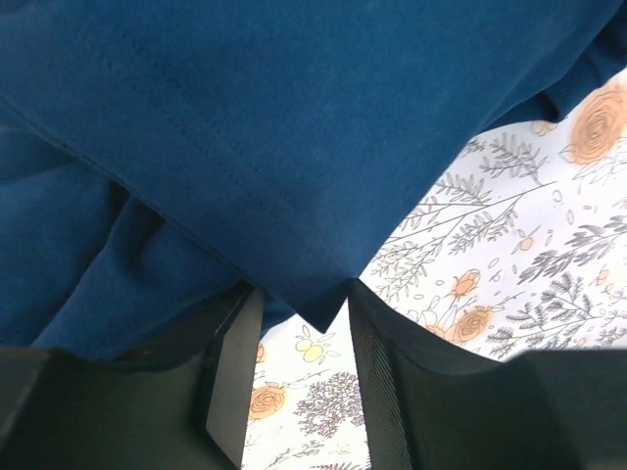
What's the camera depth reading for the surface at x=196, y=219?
10.1 centimeters
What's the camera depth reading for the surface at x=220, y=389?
8.4 centimeters
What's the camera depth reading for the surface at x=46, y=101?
7.5 centimeters
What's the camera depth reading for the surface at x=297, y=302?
13.1 centimeters
